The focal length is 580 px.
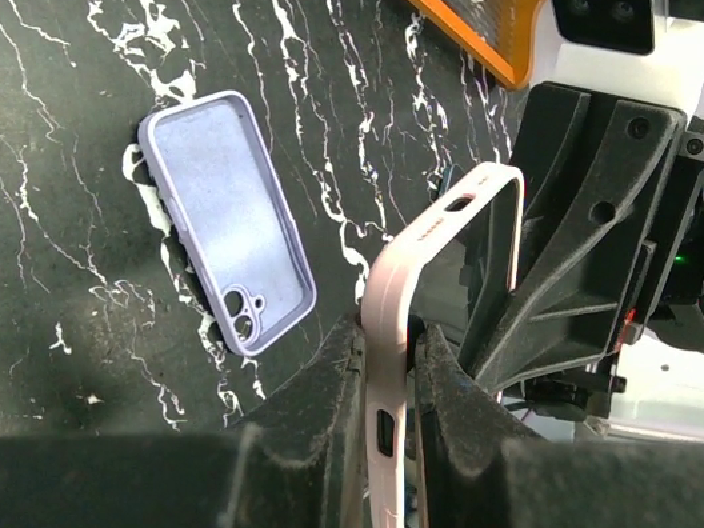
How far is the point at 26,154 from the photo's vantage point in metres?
0.28

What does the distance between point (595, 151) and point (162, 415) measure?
259mm

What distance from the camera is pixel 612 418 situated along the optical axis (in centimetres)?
46.8

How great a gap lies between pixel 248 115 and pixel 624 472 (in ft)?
1.15

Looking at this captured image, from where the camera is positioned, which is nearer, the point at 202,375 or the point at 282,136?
the point at 202,375

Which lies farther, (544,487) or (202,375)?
(202,375)

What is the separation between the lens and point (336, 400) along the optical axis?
90mm

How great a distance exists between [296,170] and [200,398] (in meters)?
0.16

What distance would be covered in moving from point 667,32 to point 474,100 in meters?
0.39

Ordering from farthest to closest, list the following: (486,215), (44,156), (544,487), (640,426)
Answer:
(640,426)
(44,156)
(486,215)
(544,487)

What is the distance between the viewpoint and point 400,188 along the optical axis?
19.32 inches

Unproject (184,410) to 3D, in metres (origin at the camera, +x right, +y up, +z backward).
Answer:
(-0.094, -0.083, -0.336)

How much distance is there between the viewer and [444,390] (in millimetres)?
95

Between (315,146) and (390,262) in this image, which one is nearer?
(390,262)

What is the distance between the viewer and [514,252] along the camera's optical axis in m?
0.19

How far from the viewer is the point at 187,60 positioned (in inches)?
13.28

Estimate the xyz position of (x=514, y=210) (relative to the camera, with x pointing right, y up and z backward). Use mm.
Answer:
(51, 17, -178)

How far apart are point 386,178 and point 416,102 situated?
0.09 m

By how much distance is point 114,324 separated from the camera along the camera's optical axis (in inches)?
12.03

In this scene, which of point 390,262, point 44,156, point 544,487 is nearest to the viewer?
point 544,487

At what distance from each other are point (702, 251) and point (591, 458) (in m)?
0.32

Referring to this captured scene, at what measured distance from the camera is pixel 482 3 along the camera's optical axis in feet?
1.86

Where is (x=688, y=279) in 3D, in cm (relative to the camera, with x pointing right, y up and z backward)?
(18.2, -0.8, -29.7)
